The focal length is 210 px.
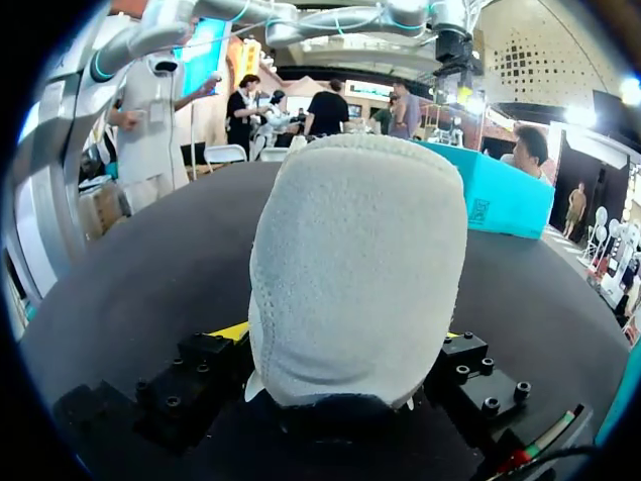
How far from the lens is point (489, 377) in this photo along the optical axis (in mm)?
45

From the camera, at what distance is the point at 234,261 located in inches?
8.21

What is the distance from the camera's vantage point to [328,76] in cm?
499.5

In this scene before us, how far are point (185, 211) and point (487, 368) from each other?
0.429m

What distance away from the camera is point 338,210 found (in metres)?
0.054

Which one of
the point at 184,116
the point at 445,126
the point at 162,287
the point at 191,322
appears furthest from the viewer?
the point at 445,126

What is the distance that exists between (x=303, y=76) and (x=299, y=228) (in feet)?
23.092

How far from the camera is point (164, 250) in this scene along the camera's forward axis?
21.6 centimetres

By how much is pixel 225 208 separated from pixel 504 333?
416mm

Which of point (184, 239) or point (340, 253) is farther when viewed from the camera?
point (184, 239)

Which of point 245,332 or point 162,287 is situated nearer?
point 245,332

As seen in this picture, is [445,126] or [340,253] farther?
[445,126]

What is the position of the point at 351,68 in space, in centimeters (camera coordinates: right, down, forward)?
(82.9, -518.1, 478.3)

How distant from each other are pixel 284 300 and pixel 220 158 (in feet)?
6.555

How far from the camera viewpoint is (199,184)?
50.8 cm

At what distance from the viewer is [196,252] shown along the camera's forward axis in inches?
8.59

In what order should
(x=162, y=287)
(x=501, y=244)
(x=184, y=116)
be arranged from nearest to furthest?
(x=162, y=287)
(x=501, y=244)
(x=184, y=116)

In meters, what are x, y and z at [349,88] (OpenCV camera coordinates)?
(0.771, -4.442, 5.007)

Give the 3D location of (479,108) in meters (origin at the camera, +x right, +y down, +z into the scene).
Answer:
(4.118, -3.564, 3.599)

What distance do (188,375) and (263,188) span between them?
444 millimetres

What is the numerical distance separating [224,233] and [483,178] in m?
0.411

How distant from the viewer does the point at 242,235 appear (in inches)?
10.13

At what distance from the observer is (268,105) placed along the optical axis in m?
2.522
